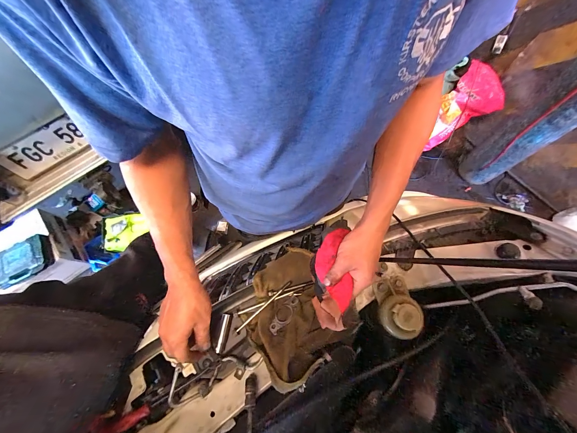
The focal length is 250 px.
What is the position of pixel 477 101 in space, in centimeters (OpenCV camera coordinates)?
(105.1, -64.1, 138.3)

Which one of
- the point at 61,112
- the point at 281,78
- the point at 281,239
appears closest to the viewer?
the point at 281,78

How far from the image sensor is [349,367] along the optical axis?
0.40 meters

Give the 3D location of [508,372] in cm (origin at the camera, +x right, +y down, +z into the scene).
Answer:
(33.7, 23.8, 38.1)

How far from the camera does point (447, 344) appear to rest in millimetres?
468

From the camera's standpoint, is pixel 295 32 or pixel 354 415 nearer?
pixel 295 32

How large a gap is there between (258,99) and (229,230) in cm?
143.4

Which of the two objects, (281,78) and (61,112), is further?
(61,112)

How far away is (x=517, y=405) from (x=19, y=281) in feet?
5.90

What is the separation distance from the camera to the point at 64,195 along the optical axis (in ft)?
5.25

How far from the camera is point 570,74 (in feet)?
3.14

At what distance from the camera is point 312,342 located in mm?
418

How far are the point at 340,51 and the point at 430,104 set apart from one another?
23.7 cm

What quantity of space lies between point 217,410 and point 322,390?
0.561ft

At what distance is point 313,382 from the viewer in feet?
1.28

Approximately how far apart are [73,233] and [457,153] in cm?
252.0

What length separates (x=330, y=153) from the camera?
27.0cm

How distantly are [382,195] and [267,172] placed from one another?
0.19 meters

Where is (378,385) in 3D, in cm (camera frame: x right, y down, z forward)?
(14.4, 26.9, 39.7)

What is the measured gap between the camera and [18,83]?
78.7cm

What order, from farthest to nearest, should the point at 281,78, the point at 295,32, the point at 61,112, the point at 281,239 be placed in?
the point at 61,112 → the point at 281,239 → the point at 281,78 → the point at 295,32

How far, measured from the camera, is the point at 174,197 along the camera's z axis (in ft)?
1.24
